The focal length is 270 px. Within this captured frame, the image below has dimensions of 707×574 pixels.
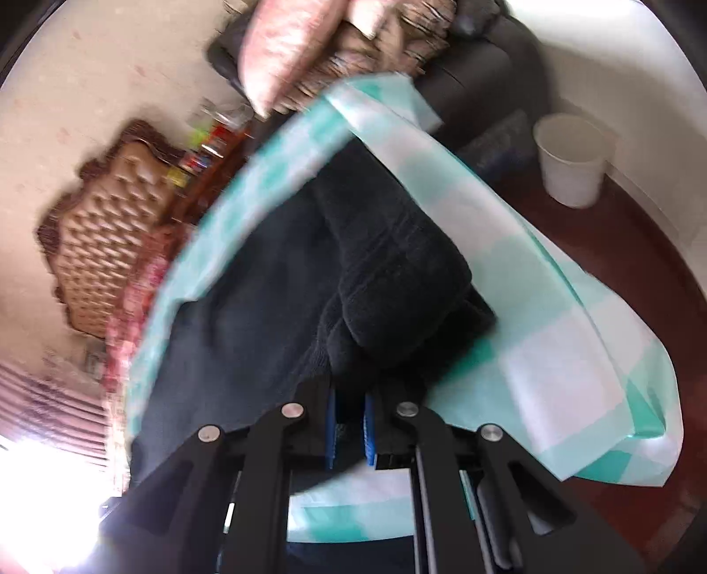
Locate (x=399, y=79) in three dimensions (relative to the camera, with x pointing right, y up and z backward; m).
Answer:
(0.093, 0.422, -0.422)

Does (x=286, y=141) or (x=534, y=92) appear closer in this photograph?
(x=286, y=141)

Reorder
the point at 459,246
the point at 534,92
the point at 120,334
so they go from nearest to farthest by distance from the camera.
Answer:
the point at 459,246, the point at 534,92, the point at 120,334

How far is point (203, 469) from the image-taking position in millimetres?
50

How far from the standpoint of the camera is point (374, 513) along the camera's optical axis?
0.134 m

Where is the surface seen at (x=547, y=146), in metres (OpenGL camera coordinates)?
(0.609, 0.453, -0.610)

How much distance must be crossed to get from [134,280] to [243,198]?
1445mm

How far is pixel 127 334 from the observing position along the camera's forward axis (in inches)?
47.34

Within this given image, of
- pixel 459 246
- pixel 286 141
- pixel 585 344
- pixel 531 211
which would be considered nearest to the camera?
pixel 585 344

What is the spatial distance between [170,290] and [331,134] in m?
0.557

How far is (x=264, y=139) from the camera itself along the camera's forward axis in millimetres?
635

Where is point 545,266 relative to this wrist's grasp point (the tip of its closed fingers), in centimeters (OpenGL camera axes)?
(10.9, 5.1, 0.0)

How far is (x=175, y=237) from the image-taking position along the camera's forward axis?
3.974ft

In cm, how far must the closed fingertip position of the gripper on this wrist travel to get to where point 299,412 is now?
5.6

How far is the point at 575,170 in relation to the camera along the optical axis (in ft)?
1.769

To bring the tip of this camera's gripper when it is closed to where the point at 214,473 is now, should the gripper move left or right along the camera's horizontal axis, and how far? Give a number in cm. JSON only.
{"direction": "left", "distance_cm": 3.6}

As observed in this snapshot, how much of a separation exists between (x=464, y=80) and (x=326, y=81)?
35.5 cm

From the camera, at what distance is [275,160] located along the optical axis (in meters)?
0.423

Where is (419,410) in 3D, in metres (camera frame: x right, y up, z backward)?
(0.020, -0.037, -0.077)

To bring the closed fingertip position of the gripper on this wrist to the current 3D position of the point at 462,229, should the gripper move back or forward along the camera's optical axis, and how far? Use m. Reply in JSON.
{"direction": "forward", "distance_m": 0.041}

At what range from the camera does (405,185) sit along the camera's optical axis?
0.215 m

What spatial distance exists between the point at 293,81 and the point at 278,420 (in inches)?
29.69

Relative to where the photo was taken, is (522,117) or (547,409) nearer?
(547,409)

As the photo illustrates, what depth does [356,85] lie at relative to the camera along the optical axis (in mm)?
414

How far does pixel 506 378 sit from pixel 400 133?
24.4 cm
